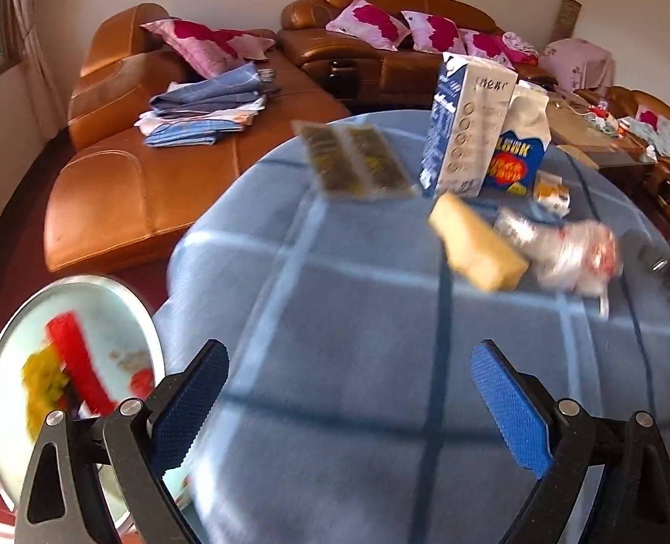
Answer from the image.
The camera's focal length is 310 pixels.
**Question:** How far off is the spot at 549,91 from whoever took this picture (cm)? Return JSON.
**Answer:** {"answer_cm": 132.9}

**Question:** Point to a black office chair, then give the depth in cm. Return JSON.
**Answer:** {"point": null, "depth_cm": null}

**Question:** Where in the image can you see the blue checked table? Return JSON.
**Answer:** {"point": [350, 309]}

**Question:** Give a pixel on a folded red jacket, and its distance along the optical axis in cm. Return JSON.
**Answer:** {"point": null, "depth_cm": null}

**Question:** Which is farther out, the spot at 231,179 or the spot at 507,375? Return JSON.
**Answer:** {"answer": "spot at 231,179"}

